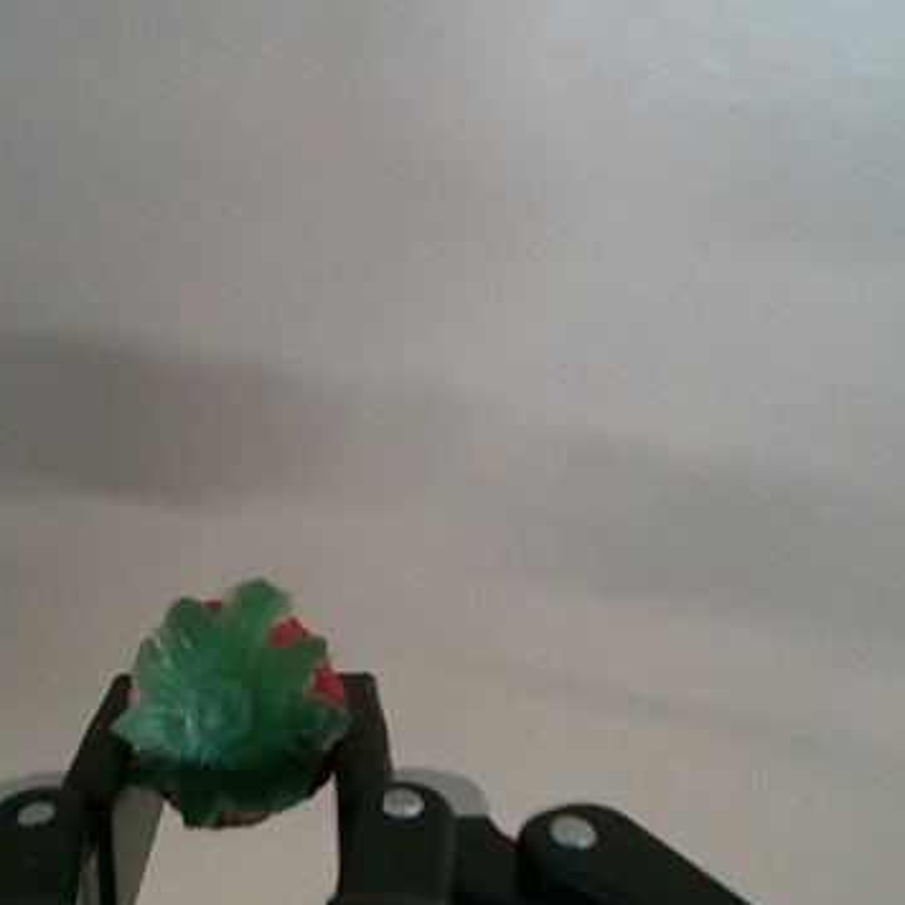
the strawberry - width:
2.9cm
